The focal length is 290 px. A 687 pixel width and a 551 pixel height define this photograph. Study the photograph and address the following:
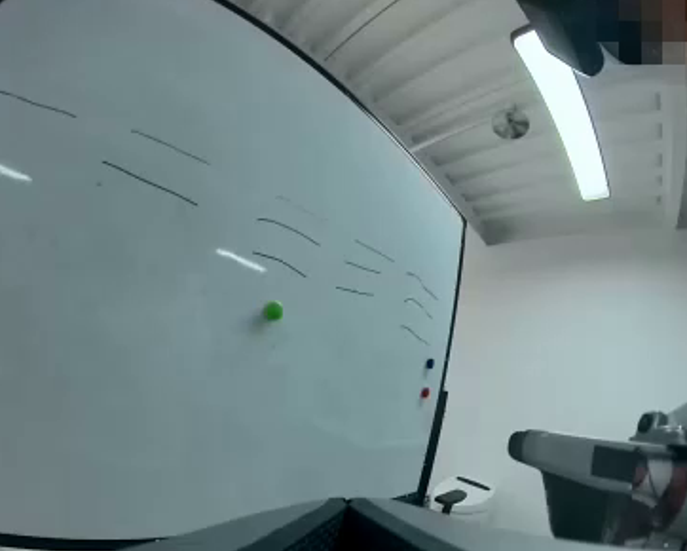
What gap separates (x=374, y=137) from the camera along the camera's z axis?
0.69 meters

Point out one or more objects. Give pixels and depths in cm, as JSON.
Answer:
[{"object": "green magnet", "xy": [274, 314], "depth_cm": 44.4}, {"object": "whiteboard", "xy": [103, 242], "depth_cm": 29.1}]

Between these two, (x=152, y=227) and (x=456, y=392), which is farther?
(x=456, y=392)

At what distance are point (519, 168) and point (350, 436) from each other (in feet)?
7.31

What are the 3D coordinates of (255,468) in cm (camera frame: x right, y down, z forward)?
(-14.1, 29.8, 37.0)

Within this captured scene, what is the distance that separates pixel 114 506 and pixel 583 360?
2.58 meters

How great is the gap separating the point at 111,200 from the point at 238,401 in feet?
1.06

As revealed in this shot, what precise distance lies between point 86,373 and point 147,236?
18.4cm

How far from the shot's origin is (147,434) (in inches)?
11.06

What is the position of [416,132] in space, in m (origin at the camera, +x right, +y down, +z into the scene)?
(0.493, -0.995, 1.943)

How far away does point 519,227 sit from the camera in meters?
2.46

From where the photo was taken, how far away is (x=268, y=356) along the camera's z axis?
1.394 feet

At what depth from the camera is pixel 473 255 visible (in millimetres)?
2659

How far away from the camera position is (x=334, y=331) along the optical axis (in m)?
0.53

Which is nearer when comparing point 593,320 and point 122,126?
point 122,126

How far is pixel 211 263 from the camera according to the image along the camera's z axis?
386mm

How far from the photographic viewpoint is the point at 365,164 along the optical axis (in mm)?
649

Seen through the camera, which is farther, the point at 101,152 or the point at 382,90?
the point at 382,90
